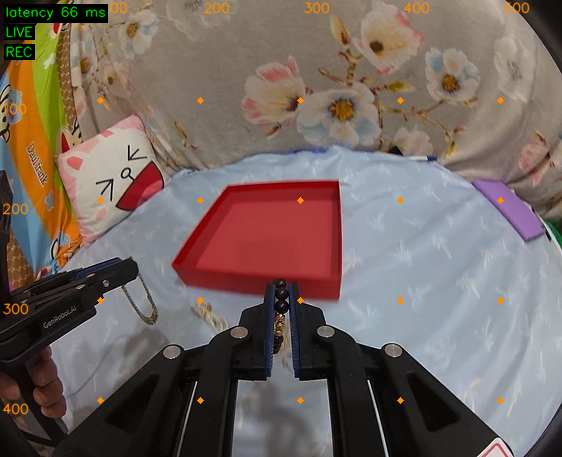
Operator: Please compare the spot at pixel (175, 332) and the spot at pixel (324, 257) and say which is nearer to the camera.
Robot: The spot at pixel (175, 332).
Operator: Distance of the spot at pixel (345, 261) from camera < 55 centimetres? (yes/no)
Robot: Yes.
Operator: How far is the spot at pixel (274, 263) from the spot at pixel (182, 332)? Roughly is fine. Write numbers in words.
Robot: Seventeen centimetres.
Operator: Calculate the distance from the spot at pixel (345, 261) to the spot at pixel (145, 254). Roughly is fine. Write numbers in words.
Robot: Forty centimetres.
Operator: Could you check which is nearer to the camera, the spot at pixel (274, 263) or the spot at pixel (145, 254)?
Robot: The spot at pixel (274, 263).
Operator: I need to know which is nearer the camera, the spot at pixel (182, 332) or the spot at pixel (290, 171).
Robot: The spot at pixel (182, 332).
